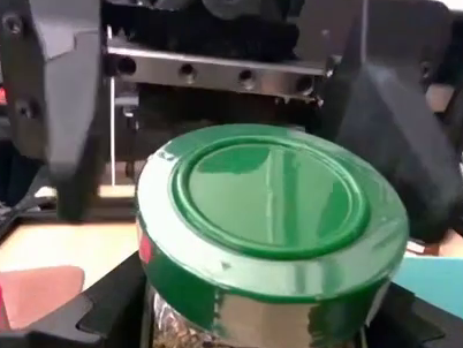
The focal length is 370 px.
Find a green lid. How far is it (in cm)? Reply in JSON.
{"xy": [272, 203], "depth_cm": 6.6}
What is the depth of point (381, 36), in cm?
10.6
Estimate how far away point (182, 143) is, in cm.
7.9
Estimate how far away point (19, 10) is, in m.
0.105
